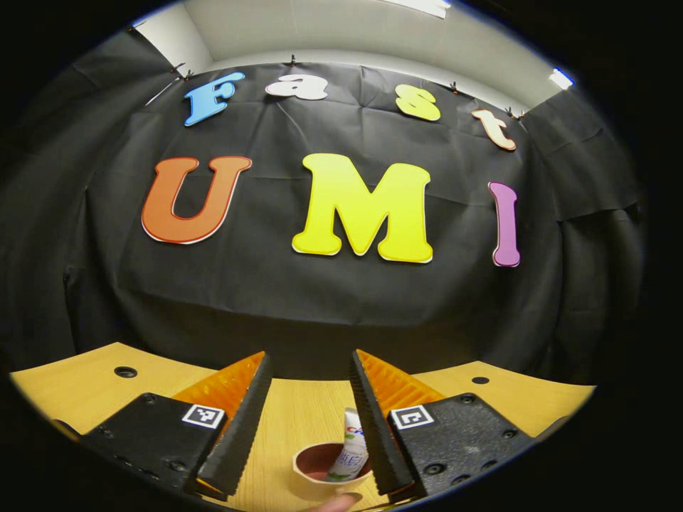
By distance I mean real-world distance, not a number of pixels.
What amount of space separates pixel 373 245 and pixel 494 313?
0.467 m

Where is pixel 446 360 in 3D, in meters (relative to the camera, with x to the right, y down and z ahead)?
(0.320, 0.344, 0.556)

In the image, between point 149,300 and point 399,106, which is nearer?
point 149,300

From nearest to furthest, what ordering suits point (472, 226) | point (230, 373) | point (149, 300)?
point (230, 373), point (149, 300), point (472, 226)

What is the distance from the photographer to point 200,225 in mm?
463

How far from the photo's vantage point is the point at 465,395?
64 millimetres

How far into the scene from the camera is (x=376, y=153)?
572 millimetres

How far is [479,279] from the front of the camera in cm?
56.9

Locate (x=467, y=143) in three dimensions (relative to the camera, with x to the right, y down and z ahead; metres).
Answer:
(0.486, -0.475, 0.661)

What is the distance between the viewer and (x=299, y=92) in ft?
1.884

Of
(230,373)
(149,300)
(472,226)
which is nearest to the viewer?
(230,373)

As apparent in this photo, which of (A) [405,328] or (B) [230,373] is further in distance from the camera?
(A) [405,328]

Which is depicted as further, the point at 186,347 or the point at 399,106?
the point at 399,106

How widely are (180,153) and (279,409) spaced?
0.763 meters

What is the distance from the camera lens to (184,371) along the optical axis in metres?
0.331

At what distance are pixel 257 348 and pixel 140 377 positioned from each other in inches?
11.02

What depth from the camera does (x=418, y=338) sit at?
53.0cm

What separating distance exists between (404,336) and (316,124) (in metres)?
0.703

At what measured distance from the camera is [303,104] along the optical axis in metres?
0.569

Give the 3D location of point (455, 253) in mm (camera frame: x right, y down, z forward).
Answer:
(310, -9, 563)

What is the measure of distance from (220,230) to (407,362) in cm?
59.8

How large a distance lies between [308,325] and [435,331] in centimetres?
33.6

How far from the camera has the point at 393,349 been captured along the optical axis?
512 mm
